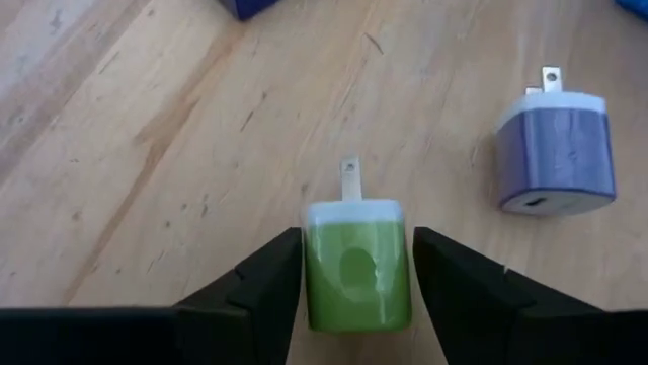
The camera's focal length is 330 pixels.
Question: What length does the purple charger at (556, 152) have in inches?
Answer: About 2.1 inches, I think.

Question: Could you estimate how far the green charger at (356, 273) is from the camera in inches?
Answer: 3.4 inches or so.

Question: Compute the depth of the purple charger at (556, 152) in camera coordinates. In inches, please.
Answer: The purple charger at (556, 152) sits about 3.9 inches away.

